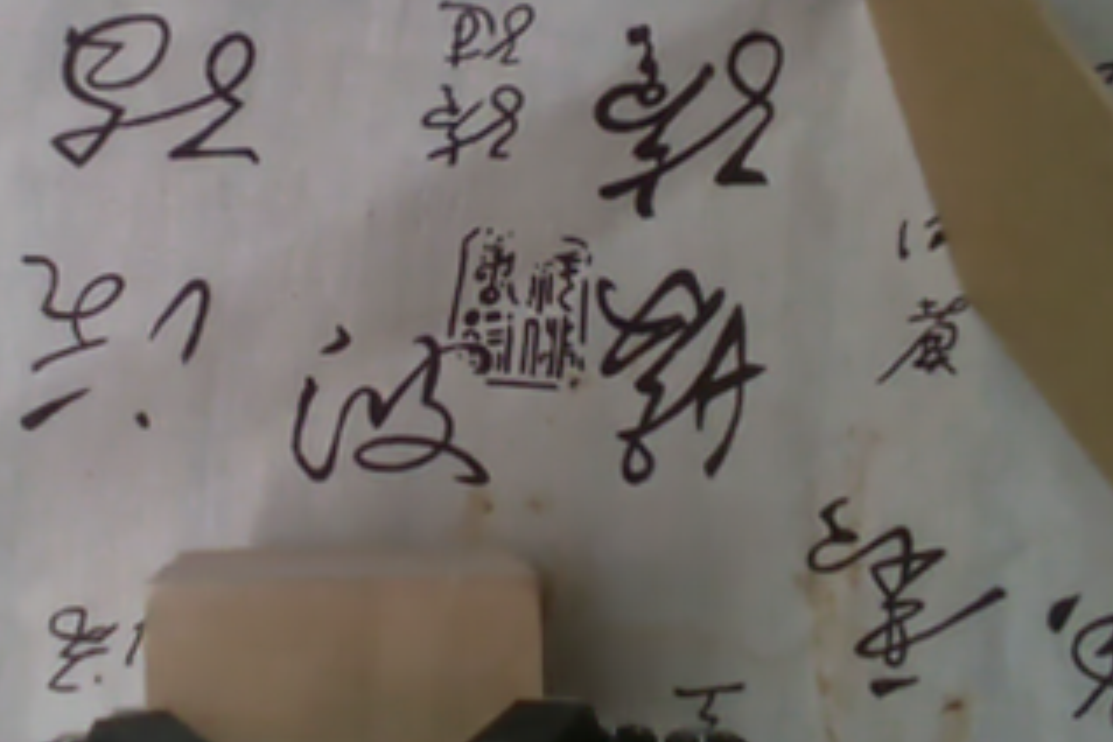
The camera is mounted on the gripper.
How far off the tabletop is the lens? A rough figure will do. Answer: 31cm.
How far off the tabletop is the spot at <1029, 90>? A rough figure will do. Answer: 5cm.
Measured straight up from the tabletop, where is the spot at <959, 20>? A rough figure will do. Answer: 3cm.
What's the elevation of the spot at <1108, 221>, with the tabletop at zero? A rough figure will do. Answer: 6cm.
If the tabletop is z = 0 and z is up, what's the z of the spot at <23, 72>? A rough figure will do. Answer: 0cm.
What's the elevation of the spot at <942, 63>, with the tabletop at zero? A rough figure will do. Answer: 2cm.
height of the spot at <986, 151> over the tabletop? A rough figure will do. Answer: 3cm.
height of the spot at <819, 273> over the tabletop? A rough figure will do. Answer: 0cm.
